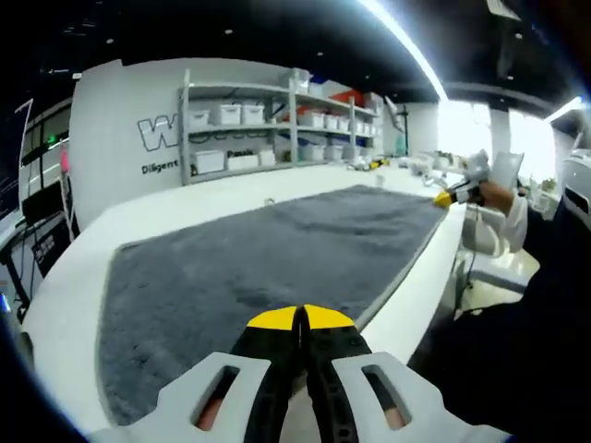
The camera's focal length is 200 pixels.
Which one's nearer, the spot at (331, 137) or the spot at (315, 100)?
spot at (315, 100)
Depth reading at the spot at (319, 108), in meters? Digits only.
3.46
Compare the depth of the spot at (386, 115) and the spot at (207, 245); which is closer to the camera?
spot at (207, 245)
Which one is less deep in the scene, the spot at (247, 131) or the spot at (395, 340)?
spot at (395, 340)
